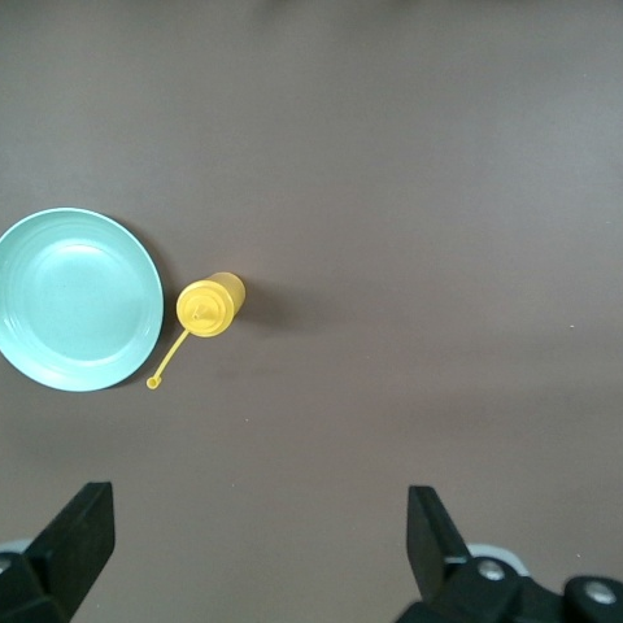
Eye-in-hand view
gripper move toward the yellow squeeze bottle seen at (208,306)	left 6 cm / up 4 cm / forward 25 cm
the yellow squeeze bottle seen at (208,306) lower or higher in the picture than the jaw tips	higher
